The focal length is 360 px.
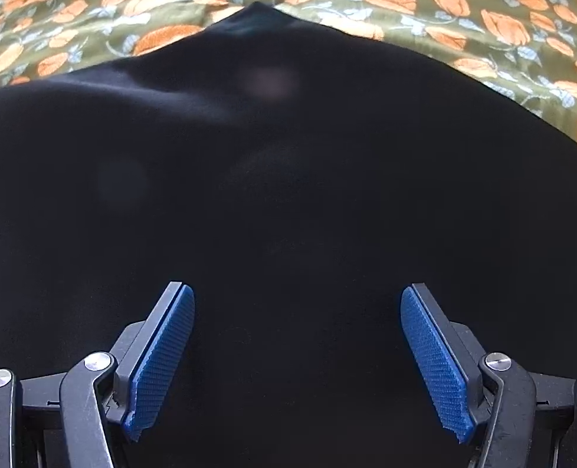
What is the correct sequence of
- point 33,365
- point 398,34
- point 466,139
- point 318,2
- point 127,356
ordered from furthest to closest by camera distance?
point 318,2, point 398,34, point 466,139, point 33,365, point 127,356

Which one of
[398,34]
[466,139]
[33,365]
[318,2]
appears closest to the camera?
[33,365]

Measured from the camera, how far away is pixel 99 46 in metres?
0.221

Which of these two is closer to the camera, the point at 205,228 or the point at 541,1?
the point at 205,228

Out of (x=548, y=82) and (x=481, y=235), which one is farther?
(x=548, y=82)

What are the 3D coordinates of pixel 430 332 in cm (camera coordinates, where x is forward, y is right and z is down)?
(9.4, 3.9, 2.8)

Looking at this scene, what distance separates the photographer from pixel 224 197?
14.5 cm

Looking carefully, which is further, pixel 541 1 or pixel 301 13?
pixel 541 1

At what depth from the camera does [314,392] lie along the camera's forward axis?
4.64 inches

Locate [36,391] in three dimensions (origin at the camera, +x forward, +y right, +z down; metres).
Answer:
(0.068, -0.062, 0.041)

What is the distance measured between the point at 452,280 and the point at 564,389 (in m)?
0.069

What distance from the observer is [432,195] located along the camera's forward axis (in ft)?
0.470

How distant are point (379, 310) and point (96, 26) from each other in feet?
0.970

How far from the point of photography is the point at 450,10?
0.786 ft

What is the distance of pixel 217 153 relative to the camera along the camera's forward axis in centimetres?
15.2

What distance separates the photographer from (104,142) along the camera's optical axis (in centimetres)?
15.6

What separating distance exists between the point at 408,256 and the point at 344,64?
9.2cm

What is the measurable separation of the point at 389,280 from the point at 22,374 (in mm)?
159

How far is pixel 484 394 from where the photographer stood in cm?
7.0

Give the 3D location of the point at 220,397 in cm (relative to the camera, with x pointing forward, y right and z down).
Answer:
(11.8, -2.4, 5.8)

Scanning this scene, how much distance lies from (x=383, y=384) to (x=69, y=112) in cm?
19.1

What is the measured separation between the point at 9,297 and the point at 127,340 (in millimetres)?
94

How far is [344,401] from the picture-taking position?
11.6cm
